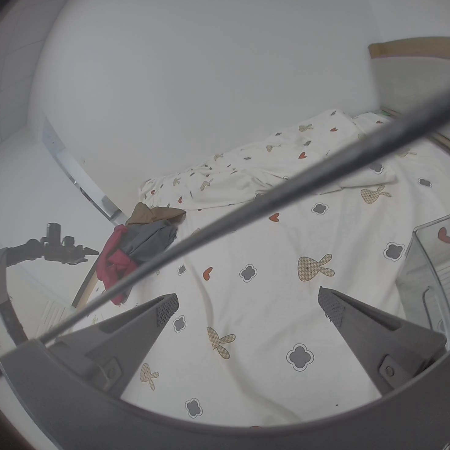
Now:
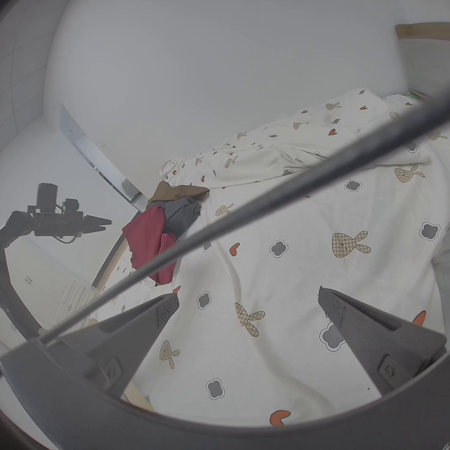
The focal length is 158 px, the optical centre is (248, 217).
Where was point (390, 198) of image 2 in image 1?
[355, 220]
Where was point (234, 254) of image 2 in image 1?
[207, 278]
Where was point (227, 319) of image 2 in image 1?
[201, 342]
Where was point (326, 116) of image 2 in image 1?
[298, 138]
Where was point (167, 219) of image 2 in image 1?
[142, 242]
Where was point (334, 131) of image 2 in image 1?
[304, 154]
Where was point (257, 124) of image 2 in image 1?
[233, 145]
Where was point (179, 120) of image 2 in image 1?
[158, 140]
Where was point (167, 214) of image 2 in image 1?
[143, 236]
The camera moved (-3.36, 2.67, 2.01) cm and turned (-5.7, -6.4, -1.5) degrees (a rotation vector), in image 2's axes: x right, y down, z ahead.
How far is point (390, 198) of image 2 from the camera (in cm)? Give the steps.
Same point in image 1: (355, 220)
Lens distortion: too large to triangulate
Depth by eye ≈ 29.7 cm
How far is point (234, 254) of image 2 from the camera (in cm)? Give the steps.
Same point in image 1: (207, 278)
Lens distortion: small
Corrected for the turn = (207, 278) rotated by (5.7, 6.4, 1.5) degrees = (225, 259)
Shift in x = 225 − 234 = -9 px, too small to triangulate
Depth by eye ≈ 44.2 cm
